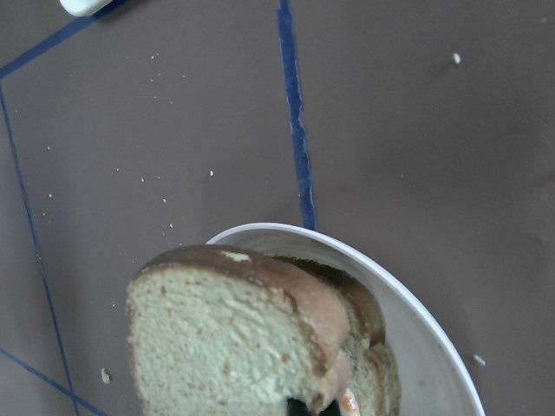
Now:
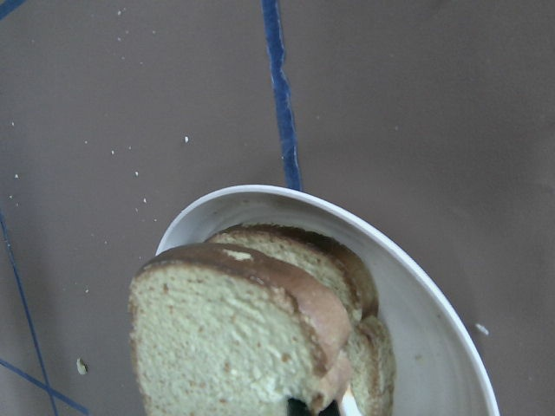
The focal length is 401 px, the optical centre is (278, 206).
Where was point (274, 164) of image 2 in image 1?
[292, 201]
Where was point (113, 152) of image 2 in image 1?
[142, 180]
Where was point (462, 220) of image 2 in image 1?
[461, 261]
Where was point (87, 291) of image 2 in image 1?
[113, 305]
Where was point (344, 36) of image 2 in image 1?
[356, 93]
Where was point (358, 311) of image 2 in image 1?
[366, 340]
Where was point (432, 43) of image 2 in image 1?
[434, 105]
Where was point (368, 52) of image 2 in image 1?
[377, 108]
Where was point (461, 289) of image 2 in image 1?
[460, 322]
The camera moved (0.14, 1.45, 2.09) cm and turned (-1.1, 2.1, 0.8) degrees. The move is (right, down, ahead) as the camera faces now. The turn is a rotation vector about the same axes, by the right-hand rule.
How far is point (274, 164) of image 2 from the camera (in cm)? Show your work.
Same point in image 1: (292, 201)
Lens distortion: small
Without the rotation = (292, 201) rotated by (1.1, -2.1, -0.8) degrees = (277, 193)
Parallax in y = 193 - 164 = 29 px
Pixels from centre = 193 - 206 = -13 px
Depth = (focal length * move down - pixels from centre * move ahead) / parallax = (401 * 1.45 - (-13) * 2.09) / 29 = (581.45 - (-27.17)) / 29 = 608.62 / 29 = 21.0 cm
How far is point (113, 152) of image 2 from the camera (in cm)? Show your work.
Same point in image 1: (142, 180)
Lens distortion: small
Without the rotation = (142, 180) rotated by (1.1, -2.1, -0.8) degrees = (125, 174)
Parallax in y = 174 - 152 = 22 px
Pixels from centre = 174 - 206 = -32 px
Depth = (focal length * move down - pixels from centre * move ahead) / parallax = (401 * 1.45 - (-32) * 2.09) / 22 = (581.45 - (-66.88)) / 22 = 648.33 / 22 = 29.5 cm
